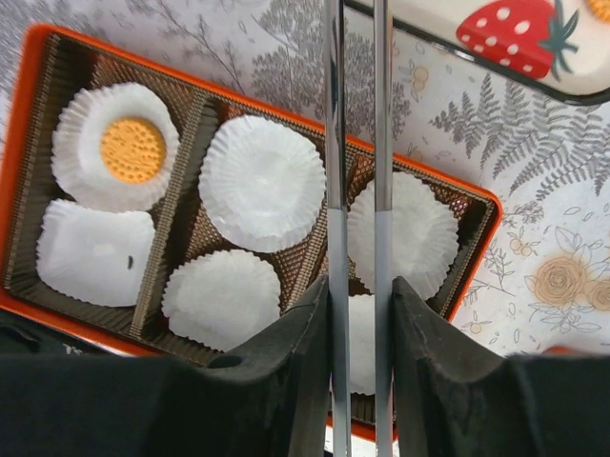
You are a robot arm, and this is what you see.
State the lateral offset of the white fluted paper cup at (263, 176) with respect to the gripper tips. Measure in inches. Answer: left: 3
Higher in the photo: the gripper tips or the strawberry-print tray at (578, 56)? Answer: the strawberry-print tray at (578, 56)
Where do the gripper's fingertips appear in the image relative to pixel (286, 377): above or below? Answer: above
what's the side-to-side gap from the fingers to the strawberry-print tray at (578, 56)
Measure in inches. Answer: right: 6
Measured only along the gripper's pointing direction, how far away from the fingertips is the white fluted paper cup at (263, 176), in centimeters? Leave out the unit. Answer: 15
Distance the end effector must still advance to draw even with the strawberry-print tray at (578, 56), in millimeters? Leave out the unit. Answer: 201
